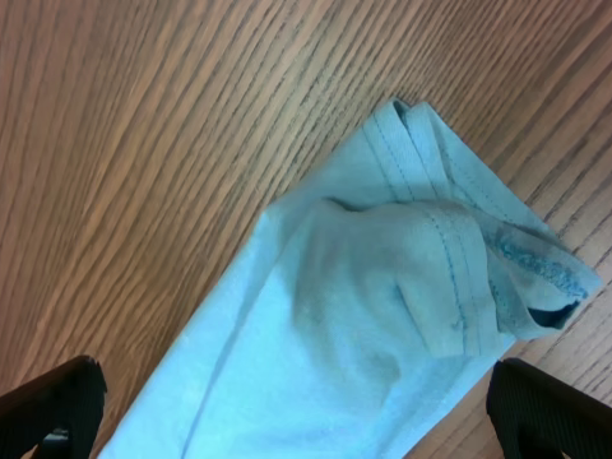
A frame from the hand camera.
real distance the surface at <571, 415> to the surface at <528, 403> = 0.5 in
the surface at <65, 66> depth from viewpoint = 8.6 in
Euclidean the surface at <65, 66>–the surface at <407, 106> = 7.1 in
measured depth of the surface at <407, 106> = 7.3 in
lens-to-surface at <528, 403> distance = 3.2 in
camera-to-surface at <160, 184> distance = 8.8 in
d(the surface at <564, 310>, the surface at <160, 184>) = 8.0 in
